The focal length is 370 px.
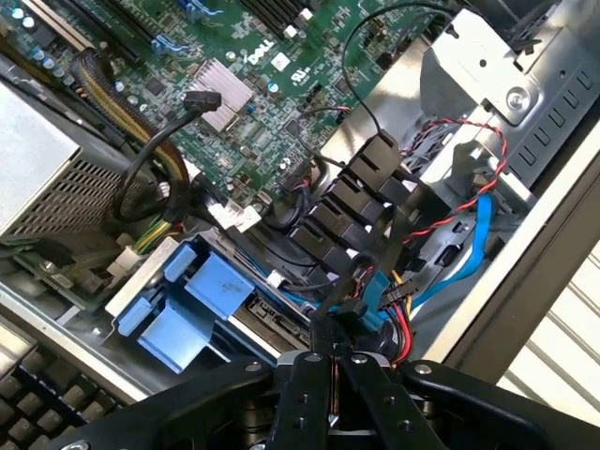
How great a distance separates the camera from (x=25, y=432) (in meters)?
0.28

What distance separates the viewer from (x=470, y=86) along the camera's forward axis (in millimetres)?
260

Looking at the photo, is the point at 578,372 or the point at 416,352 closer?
the point at 416,352

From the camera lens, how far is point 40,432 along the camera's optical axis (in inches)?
10.92

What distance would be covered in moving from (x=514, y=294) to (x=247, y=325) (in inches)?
5.37

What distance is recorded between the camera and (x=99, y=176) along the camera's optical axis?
194 millimetres

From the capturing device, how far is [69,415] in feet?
0.92

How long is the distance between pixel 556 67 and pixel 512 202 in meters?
0.14

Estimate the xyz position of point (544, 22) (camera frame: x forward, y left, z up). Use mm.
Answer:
(273, -183, 155)

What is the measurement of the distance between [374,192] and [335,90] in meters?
0.12

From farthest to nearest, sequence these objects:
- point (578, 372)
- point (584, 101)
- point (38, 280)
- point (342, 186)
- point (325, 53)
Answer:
point (578, 372) > point (325, 53) > point (584, 101) > point (342, 186) > point (38, 280)

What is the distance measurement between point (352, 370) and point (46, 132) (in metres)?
0.15

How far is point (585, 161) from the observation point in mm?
197

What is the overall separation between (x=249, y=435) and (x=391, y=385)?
0.04 metres

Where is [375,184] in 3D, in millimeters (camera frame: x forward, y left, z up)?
(255, -52, 31)

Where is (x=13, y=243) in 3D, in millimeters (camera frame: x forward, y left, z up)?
(168, 132, -7)

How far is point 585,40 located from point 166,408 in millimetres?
358

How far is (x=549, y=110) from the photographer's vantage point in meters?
0.27

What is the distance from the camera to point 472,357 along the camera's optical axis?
18.4cm

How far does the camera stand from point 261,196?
31.4 centimetres

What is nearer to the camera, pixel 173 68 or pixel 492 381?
pixel 492 381

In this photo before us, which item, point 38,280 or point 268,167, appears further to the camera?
point 268,167

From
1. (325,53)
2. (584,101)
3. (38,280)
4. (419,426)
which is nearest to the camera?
(419,426)
